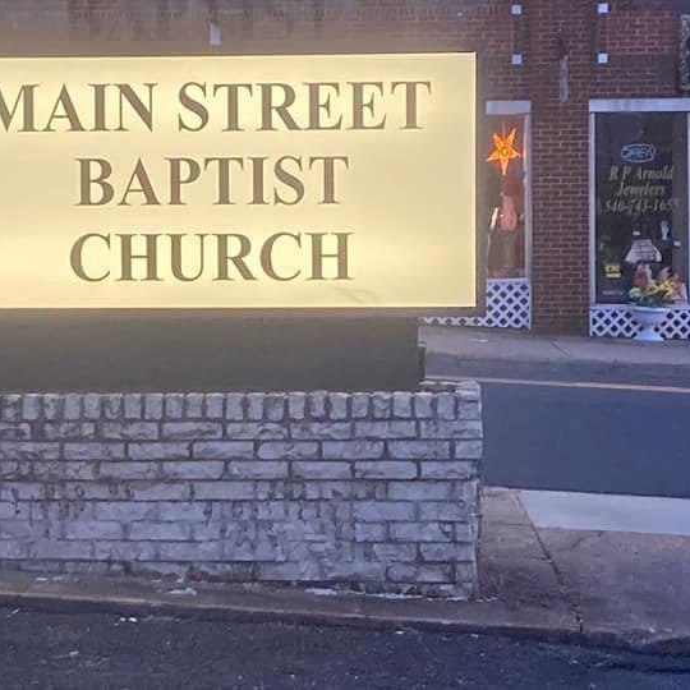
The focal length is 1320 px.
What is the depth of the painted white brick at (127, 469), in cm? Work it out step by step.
Edge pixels: (97, 470), (163, 470)
Actual size: about 30.2 cm
Size in pixels = 163 - 97 = 66 px
Depth = focal length * actual size / size in pixels = 1320 * 30.2 / 66 = 604.0 cm
